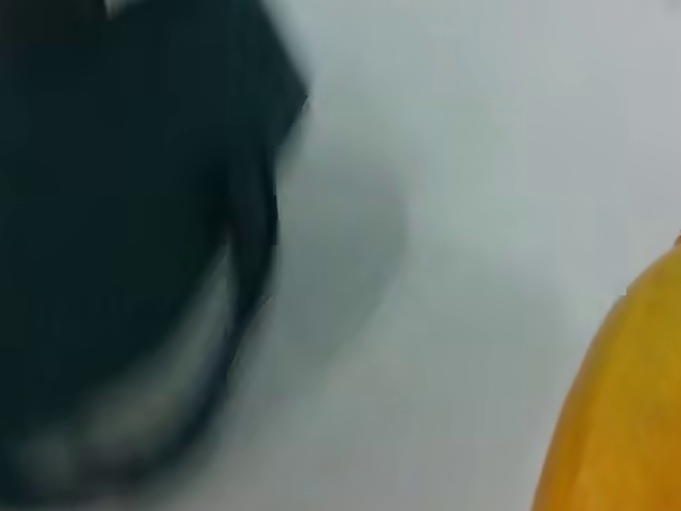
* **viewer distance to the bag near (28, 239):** 24.1 centimetres.
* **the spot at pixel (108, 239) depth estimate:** 25.9 centimetres.
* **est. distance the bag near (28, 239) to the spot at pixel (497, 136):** 25.1 centimetres.
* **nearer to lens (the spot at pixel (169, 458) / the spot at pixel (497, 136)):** The spot at pixel (169, 458).
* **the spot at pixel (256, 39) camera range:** 27.7 centimetres.
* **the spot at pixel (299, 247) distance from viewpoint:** 40.8 centimetres.
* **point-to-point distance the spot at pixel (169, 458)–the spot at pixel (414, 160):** 18.0 centimetres.
